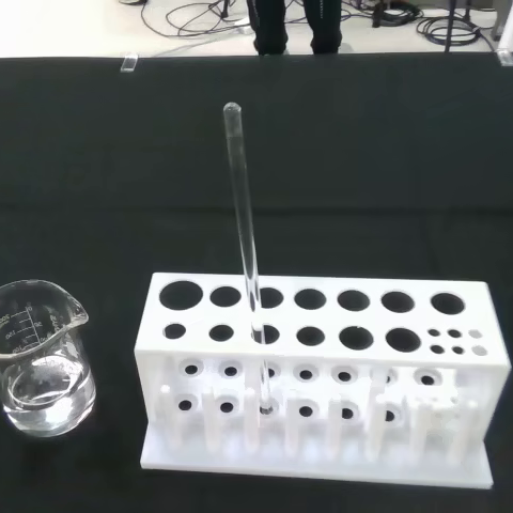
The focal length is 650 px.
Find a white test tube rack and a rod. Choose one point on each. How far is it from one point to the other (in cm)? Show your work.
White test tube rack: at (360, 347), depth: about 41.6 cm
Rod: at (232, 111), depth: about 30.9 cm
Difference across the image: about 15.1 cm
Depth difference = 41.6 - 30.9 = 10.7 cm
Straight-line distance = sqrt(difference across the image^2 + depth difference^2) = sqrt(15.1^2 + 10.7^2) = 18.5 cm
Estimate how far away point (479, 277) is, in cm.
56.6
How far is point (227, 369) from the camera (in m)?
0.499
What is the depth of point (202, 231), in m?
0.629
